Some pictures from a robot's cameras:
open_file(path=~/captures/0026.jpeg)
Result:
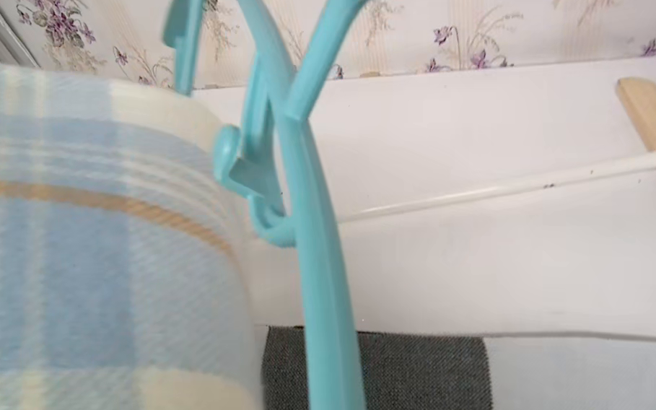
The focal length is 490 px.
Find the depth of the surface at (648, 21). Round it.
approximately 52 cm
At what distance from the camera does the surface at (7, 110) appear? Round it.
approximately 19 cm
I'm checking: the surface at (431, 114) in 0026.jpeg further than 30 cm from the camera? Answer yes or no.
yes
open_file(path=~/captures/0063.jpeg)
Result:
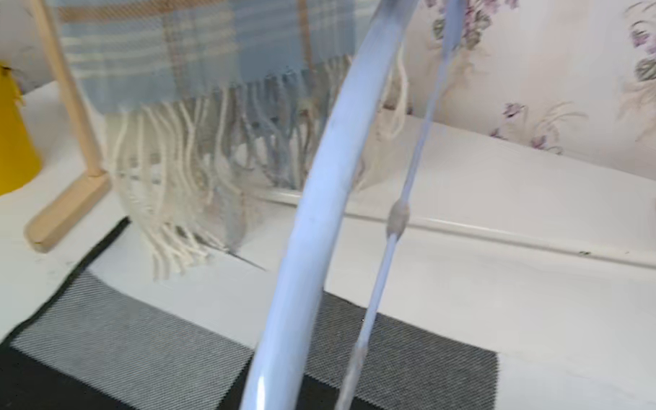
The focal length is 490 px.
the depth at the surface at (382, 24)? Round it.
approximately 14 cm
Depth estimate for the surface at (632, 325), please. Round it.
approximately 38 cm
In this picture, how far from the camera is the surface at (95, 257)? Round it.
approximately 43 cm
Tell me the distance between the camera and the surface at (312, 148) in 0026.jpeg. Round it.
approximately 11 cm
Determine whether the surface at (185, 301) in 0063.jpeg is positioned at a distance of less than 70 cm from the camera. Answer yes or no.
yes
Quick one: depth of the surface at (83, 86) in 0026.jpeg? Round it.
approximately 21 cm
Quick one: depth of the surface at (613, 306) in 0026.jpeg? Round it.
approximately 35 cm
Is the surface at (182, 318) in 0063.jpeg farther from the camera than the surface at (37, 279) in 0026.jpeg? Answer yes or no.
yes
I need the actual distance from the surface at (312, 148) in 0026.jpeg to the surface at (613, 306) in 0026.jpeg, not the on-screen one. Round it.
approximately 33 cm
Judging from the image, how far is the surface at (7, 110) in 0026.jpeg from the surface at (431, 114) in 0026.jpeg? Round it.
approximately 42 cm
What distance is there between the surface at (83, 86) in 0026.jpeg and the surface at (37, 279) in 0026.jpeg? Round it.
approximately 10 cm
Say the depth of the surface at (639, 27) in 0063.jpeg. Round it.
approximately 53 cm
